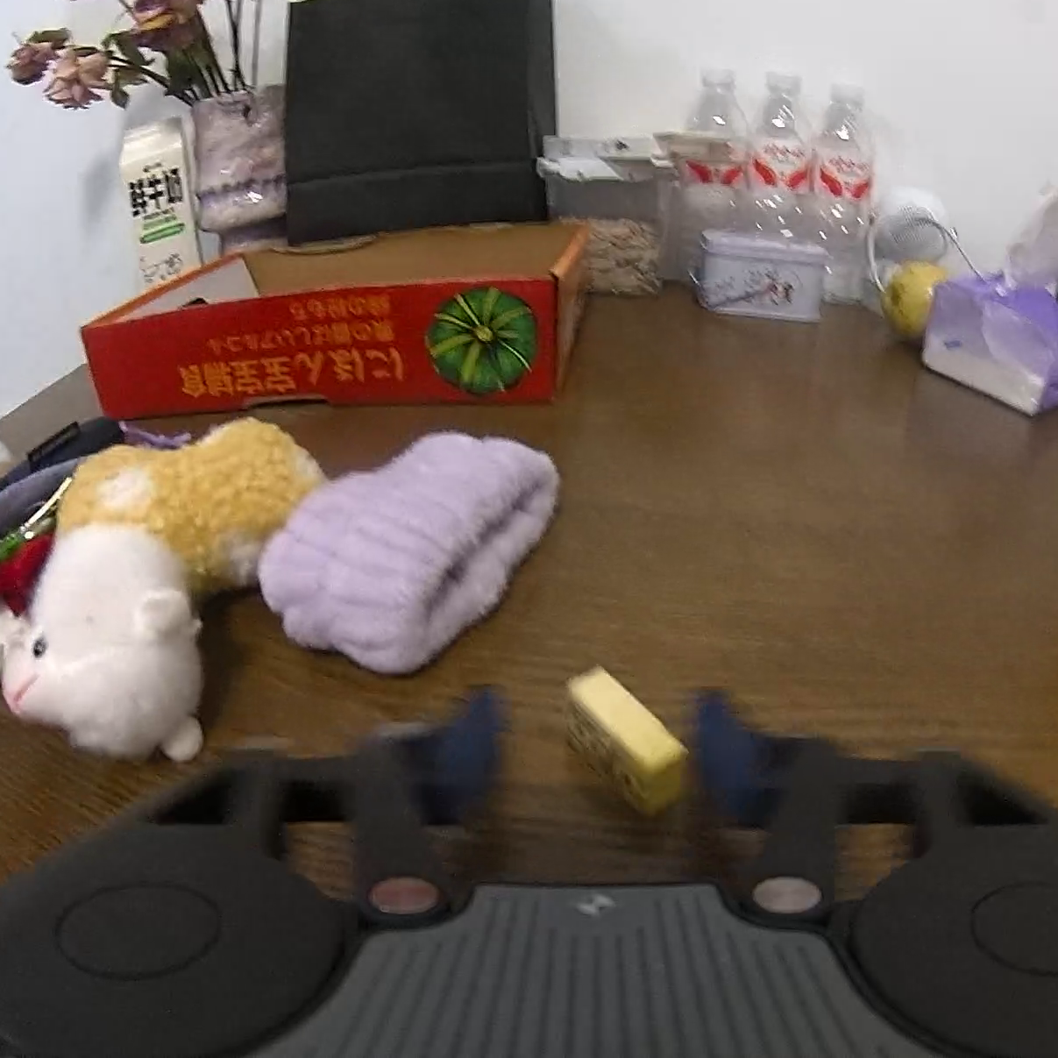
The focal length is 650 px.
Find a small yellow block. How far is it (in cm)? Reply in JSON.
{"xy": [626, 746], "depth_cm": 14.1}
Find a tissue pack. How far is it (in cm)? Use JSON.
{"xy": [1007, 349], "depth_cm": 37.4}
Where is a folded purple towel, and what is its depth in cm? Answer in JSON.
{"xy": [412, 550], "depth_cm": 17.1}
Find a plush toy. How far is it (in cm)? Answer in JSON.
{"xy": [150, 577], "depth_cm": 15.3}
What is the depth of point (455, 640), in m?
0.20
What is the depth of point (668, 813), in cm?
15.1
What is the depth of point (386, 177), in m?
0.51
